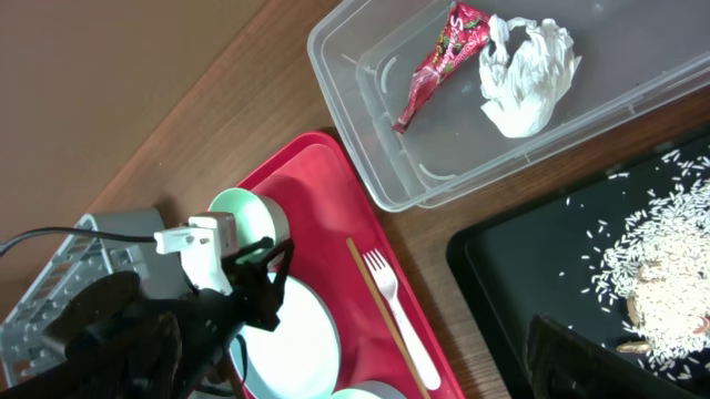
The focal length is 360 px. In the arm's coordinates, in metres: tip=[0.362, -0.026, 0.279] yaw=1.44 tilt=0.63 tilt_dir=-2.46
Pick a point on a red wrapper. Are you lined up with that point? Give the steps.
Red wrapper: pixel (462, 40)
Where the gripper would land, going straight down: (492, 233)
Error right in the image: about -0.026 m
Error up in the image: about 0.185 m
Image right, in the arm's axes = (cos(yaw), sin(yaw)) = (cos(1.44), sin(1.44)) = (0.130, 0.991)
Image up, in the arm's axes = (-sin(yaw), cos(yaw)) = (-0.991, 0.130)
Move = error right * image right + error up * image up = -0.026 * (0.130, 0.991) + 0.185 * (-0.991, 0.130) = (-0.187, -0.002) m
Goal = tip + move = (0.362, -0.026) + (-0.187, -0.002) = (0.175, -0.028) m
Distance to move = sqrt((-0.187)^2 + (-0.002)^2) = 0.187 m
Lined up (within 0.02 m)? 0.187 >= 0.02, so no
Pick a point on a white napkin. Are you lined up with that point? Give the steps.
White napkin: pixel (524, 88)
Where the gripper would land, going straight down: (492, 233)
Error right in the image: about 0.029 m
Error up in the image: about 0.126 m
Image right, in the arm's axes = (cos(yaw), sin(yaw)) = (cos(1.44), sin(1.44)) = (0.130, 0.991)
Image up, in the arm's axes = (-sin(yaw), cos(yaw)) = (-0.991, 0.130)
Move = error right * image right + error up * image up = 0.029 * (0.130, 0.991) + 0.126 * (-0.991, 0.130) = (-0.121, 0.045) m
Goal = tip + move = (0.362, -0.026) + (-0.121, 0.045) = (0.241, 0.019) m
Distance to move = sqrt((-0.121)^2 + 0.045^2) = 0.129 m
Lined up (within 0.02 m)? 0.129 >= 0.02, so no
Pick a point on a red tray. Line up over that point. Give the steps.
Red tray: pixel (306, 177)
Where the gripper would land, going straight down: (492, 233)
Error right in the image: about -0.221 m
Error up in the image: about 0.058 m
Image right, in the arm's axes = (cos(yaw), sin(yaw)) = (cos(1.44), sin(1.44)) = (0.130, 0.991)
Image up, in the arm's axes = (-sin(yaw), cos(yaw)) = (-0.991, 0.130)
Move = error right * image right + error up * image up = -0.221 * (0.130, 0.991) + 0.058 * (-0.991, 0.130) = (-0.086, -0.211) m
Goal = tip + move = (0.362, -0.026) + (-0.086, -0.211) = (0.276, -0.237) m
Distance to move = sqrt((-0.086)^2 + (-0.211)^2) = 0.228 m
Lined up before the move (within 0.02 m)? 0.228 >= 0.02, so no
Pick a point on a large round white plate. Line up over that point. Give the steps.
Large round white plate: pixel (294, 354)
Where the gripper would land, going straight down: (492, 233)
Error right in the image: about -0.242 m
Error up in the image: about -0.172 m
Image right, in the arm's axes = (cos(yaw), sin(yaw)) = (cos(1.44), sin(1.44)) = (0.130, 0.991)
Image up, in the arm's axes = (-sin(yaw), cos(yaw)) = (-0.991, 0.130)
Move = error right * image right + error up * image up = -0.242 * (0.130, 0.991) + (-0.172) * (-0.991, 0.130) = (0.139, -0.262) m
Goal = tip + move = (0.362, -0.026) + (0.139, -0.262) = (0.501, -0.288) m
Distance to move = sqrt(0.139^2 + (-0.262)^2) = 0.297 m
Lined up before the move (within 0.02 m)? 0.297 >= 0.02, so no
